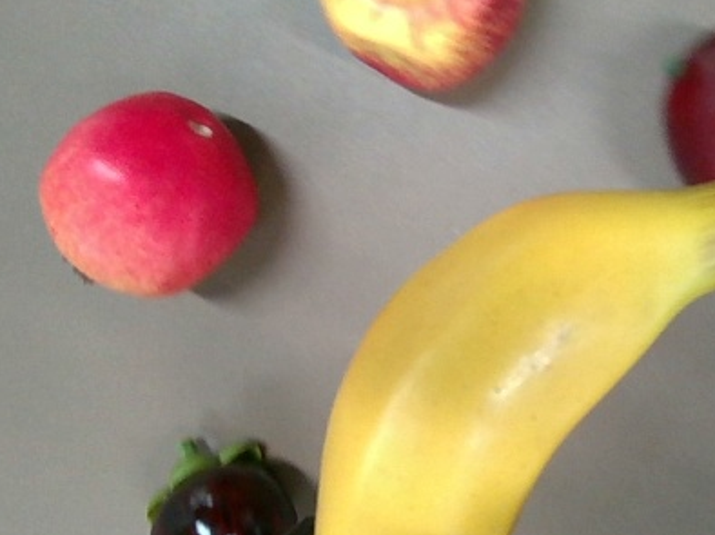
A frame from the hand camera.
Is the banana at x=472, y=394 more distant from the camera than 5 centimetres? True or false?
True.

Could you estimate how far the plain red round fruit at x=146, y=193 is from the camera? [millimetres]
Roughly 259 millimetres from the viewpoint.

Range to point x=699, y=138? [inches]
Around 8.6 inches.

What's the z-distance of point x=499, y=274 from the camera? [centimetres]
Its depth is about 11.6 centimetres.

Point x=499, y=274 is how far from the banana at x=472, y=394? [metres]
I'd say 0.021 metres.

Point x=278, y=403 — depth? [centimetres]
Looks like 32.8 centimetres.

